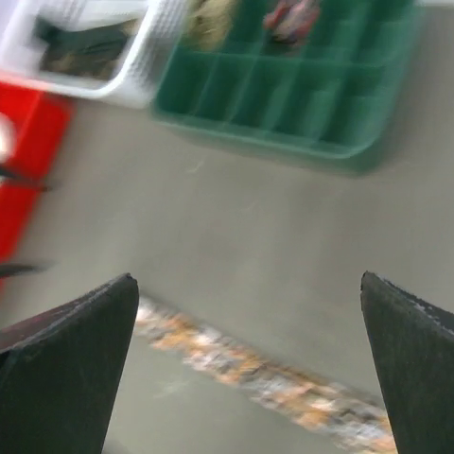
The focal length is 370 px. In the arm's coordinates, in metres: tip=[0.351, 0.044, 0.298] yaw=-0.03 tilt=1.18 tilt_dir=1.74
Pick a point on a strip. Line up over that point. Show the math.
Strip: at (331, 410)
Where the gripper would land: (364, 313)
Offset right in the image ≈ -0.041 m
Offset up in the image ≈ -0.101 m
Image right, in the arm's axes = (cos(yaw), sin(yaw)) = (cos(-0.03), sin(-0.03)) = (1.000, -0.030)
Image up, in the arm's axes = (-sin(yaw), cos(yaw)) = (0.030, 1.000)
Move = offset right × image right + offset up × image up = -0.041 × (1.000, -0.030) + (-0.101) × (0.030, 1.000) = (-0.044, -0.100) m
Target = tip + move = (0.351, 0.044) + (-0.044, -0.100) = (0.307, -0.056) m
Distance to move = √((-0.044)² + (-0.100)²) = 0.109 m
Lined up to begin with (within 0.02 m)? 0.109 ≥ 0.02, so no
